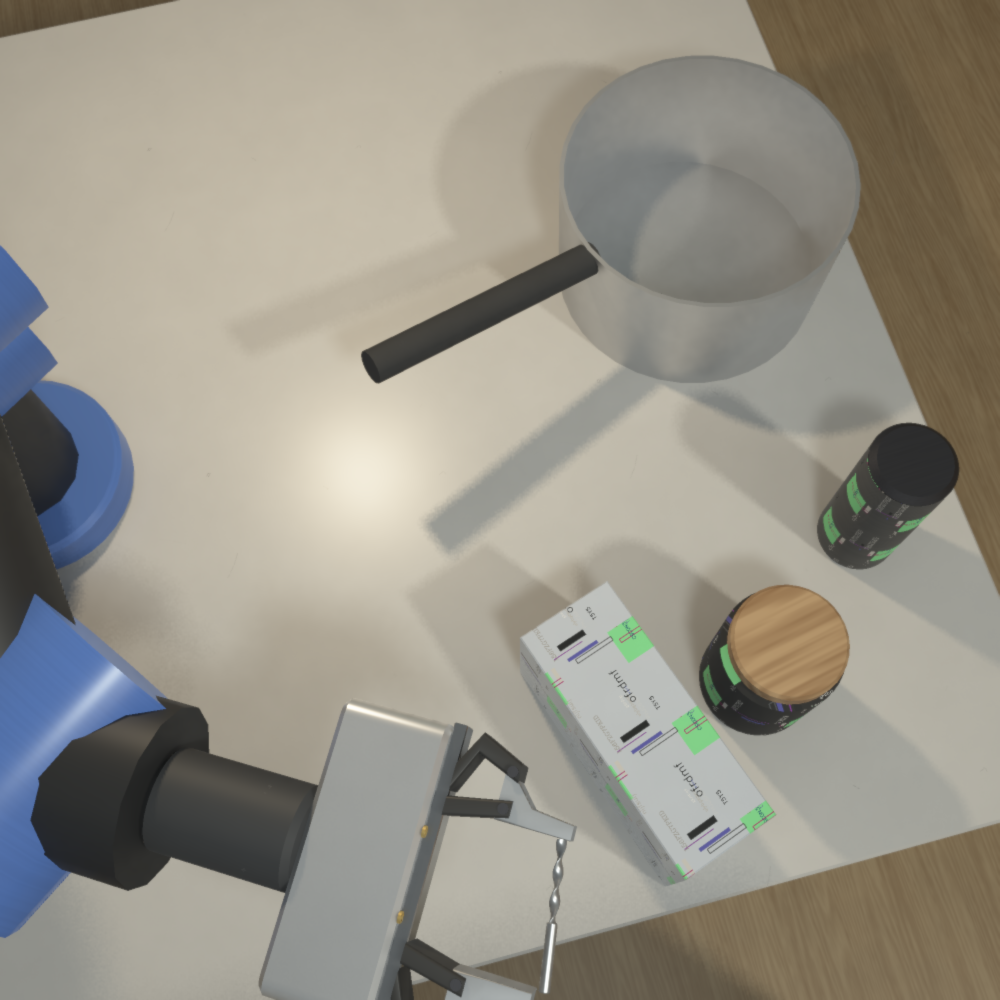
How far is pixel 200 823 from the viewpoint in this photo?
0.469m

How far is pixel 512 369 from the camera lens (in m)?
0.852

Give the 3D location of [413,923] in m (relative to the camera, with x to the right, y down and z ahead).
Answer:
(-0.035, 0.169, 0.462)

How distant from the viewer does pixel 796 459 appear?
0.824 metres

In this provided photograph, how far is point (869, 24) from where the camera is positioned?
174.2cm

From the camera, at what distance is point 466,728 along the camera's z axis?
1.577ft

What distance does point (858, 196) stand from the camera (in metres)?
0.764

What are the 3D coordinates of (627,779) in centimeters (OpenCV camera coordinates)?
(7.2, 15.7, 65.2)

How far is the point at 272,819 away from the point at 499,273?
20.49 inches

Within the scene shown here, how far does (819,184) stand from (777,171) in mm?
50

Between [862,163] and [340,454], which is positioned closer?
[340,454]

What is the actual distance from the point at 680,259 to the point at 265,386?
0.326m

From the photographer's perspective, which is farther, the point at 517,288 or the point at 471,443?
the point at 471,443

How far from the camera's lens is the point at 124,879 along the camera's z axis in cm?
47.6

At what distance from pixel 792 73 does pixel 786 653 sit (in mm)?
1302

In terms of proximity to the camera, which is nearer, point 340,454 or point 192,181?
point 340,454

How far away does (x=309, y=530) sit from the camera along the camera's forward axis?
0.811 meters
